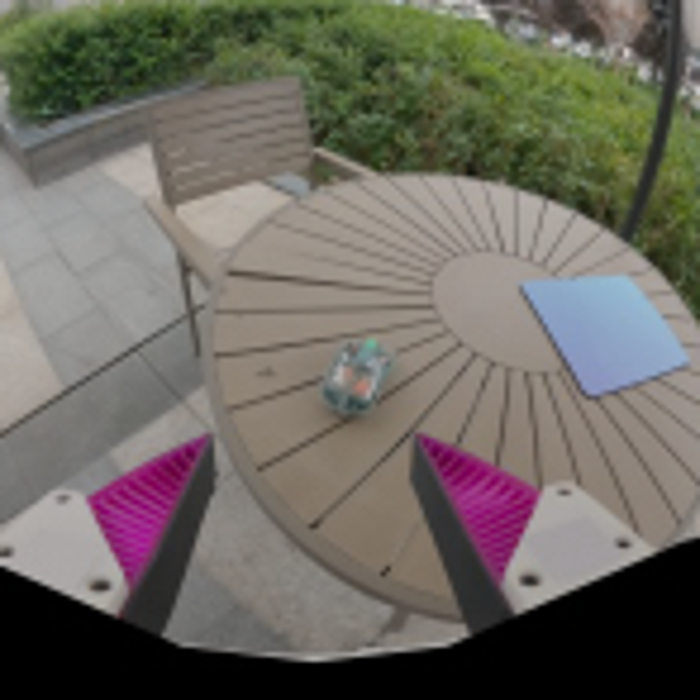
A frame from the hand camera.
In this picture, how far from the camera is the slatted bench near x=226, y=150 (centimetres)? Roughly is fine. 99 cm from the camera.
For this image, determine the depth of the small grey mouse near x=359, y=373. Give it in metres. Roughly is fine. Depth: 0.42 m.
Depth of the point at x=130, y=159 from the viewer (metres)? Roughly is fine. Depth: 2.47 m.
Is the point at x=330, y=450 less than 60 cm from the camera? yep
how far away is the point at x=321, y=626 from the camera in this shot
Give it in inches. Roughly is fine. Its depth is about 37 in.
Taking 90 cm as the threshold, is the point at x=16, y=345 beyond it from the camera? yep
